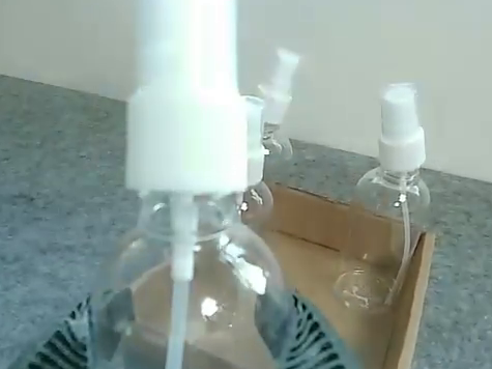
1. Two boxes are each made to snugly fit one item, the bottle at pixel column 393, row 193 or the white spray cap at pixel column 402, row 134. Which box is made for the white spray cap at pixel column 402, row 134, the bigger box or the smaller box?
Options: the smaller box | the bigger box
the smaller box
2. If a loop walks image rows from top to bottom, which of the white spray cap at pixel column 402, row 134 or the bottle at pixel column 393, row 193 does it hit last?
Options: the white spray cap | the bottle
the bottle
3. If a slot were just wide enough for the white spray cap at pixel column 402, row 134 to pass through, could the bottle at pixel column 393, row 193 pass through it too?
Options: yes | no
no
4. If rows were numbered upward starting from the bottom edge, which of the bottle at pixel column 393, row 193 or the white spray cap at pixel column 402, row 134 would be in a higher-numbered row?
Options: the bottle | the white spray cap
the white spray cap
